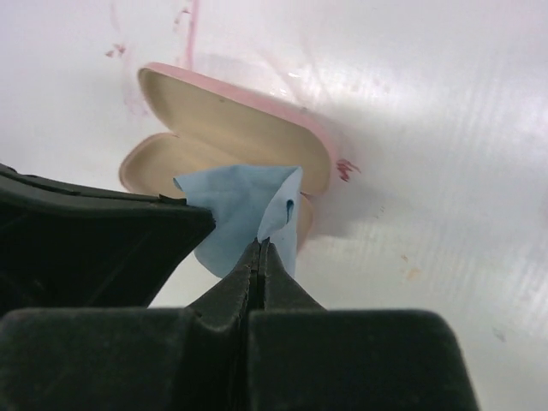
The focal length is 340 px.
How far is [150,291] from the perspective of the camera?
149 millimetres

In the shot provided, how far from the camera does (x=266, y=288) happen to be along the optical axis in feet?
0.31

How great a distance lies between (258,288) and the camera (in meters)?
0.10

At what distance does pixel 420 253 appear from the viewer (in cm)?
21.2

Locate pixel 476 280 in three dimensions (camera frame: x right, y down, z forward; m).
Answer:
(0.120, 0.044, 0.200)

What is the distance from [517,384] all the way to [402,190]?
0.13 meters

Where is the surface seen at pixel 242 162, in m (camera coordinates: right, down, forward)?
(-0.026, -0.035, 0.259)

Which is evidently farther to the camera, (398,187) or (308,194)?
(308,194)

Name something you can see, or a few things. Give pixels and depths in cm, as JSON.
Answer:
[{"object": "case", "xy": [231, 128], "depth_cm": 24.8}, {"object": "cloth", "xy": [235, 214], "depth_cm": 18.1}]

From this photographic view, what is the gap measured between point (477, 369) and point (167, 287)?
0.26 metres

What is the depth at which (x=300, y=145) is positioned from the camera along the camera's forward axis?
0.20 meters

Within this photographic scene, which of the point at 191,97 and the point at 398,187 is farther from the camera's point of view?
the point at 191,97

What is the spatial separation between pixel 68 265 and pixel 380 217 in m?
0.17

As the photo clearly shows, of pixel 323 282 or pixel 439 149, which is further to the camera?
pixel 323 282

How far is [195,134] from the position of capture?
27.6 cm

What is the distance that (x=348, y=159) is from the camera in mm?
223

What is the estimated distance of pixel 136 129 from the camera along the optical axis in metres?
0.30

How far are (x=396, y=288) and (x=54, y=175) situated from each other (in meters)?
0.37
